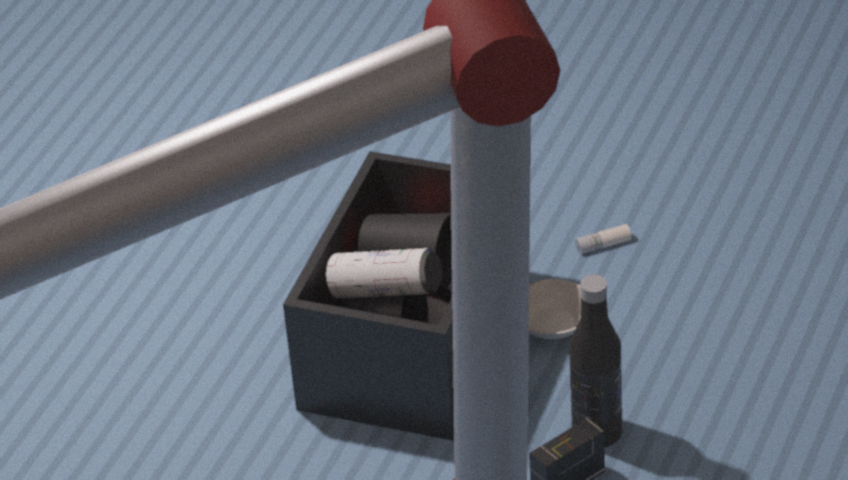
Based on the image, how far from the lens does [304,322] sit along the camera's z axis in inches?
119.42

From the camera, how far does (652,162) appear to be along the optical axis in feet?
11.361

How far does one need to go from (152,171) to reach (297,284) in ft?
2.658

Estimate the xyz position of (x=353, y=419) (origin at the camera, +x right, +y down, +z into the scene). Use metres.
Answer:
(-0.084, 0.215, 3.111)

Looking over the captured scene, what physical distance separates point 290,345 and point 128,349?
0.272 metres

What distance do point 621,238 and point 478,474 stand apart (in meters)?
0.802

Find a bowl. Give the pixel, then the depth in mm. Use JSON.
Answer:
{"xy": [554, 308], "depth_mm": 3243}

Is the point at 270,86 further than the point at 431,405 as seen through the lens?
Yes

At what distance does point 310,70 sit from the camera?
367.0 cm

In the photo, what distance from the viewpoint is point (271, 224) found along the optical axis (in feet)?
11.189

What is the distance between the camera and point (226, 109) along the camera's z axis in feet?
11.846

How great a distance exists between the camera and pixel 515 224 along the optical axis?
7.847 ft

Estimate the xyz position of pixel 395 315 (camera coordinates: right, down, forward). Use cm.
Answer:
(-3.4, 8.9, 307.8)

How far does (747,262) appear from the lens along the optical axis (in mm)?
3295

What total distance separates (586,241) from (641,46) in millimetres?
457

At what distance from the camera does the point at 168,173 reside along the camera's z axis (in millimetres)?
2252

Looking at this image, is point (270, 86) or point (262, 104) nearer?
point (262, 104)

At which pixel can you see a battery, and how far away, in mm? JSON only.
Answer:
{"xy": [603, 239], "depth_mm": 3319}

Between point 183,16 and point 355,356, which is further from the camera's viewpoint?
point 183,16
